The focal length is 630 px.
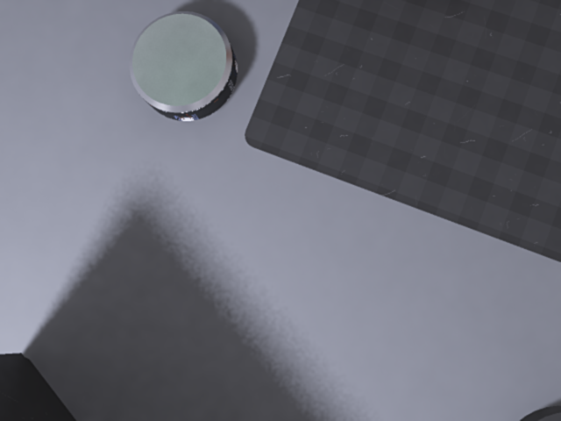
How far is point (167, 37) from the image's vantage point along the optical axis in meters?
0.508

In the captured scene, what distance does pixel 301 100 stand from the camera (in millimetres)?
526

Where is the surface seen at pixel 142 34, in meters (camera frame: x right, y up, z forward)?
(-0.112, 0.143, 0.510)

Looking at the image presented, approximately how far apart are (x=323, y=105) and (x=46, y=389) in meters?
0.320

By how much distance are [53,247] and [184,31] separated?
0.694ft

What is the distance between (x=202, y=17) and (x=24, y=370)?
1.029 feet

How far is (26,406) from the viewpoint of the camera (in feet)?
1.473

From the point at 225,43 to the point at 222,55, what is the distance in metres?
0.011

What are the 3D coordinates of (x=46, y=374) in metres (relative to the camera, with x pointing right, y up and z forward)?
(-0.192, -0.135, 0.518)

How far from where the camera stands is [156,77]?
1.656 feet

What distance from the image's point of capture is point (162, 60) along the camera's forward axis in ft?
1.660

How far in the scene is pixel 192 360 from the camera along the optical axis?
1.667ft

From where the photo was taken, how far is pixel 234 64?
51.5 centimetres

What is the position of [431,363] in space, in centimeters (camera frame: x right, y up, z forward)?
(11.7, -11.9, 49.0)

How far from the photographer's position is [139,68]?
1.663 ft

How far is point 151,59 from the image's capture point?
1.664 feet

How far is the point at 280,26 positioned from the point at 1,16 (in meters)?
0.253
